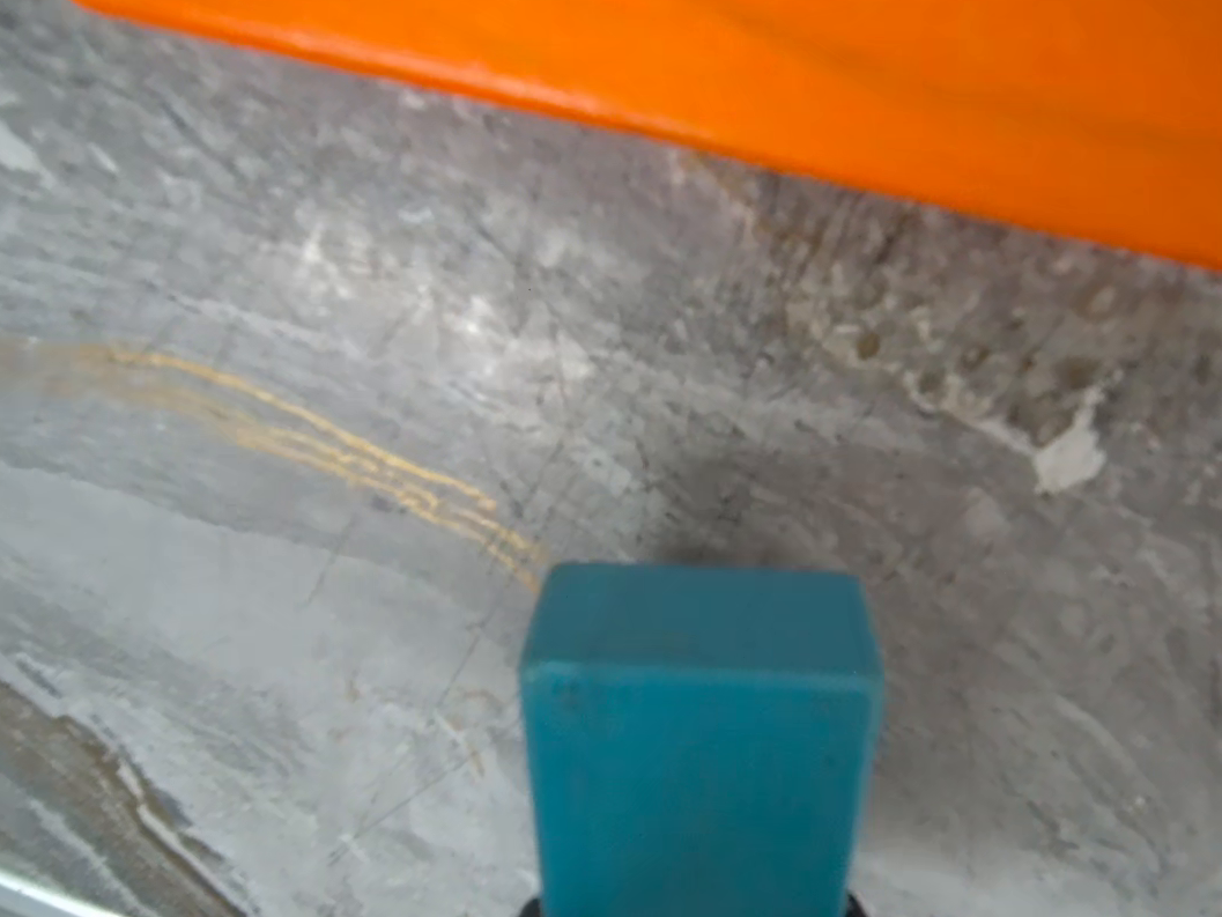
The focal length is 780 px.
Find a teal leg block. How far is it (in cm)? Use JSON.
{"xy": [702, 680], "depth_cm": 6.5}
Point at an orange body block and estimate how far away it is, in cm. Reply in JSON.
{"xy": [1041, 21], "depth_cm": 5.1}
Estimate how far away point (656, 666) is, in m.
0.065
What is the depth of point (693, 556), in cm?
8.8
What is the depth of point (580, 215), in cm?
7.3
